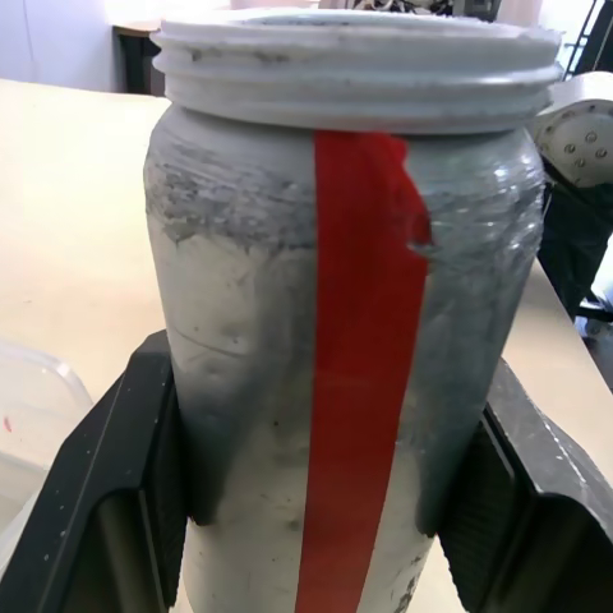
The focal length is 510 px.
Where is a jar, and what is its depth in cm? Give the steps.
Location: (230, 354)
Edges: (162, 304), (508, 328)
Size in pixels = sqrt((508 - 162)^2 + (328 - 304)^2) = 347 px
Physical size ≈ 4.1 cm
Depth = focal length * physical size / size in pixels = 510 * 4.1 / 347 = 6.0 cm
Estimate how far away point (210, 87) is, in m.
0.05
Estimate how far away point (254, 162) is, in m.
0.05
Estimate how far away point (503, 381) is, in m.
0.07
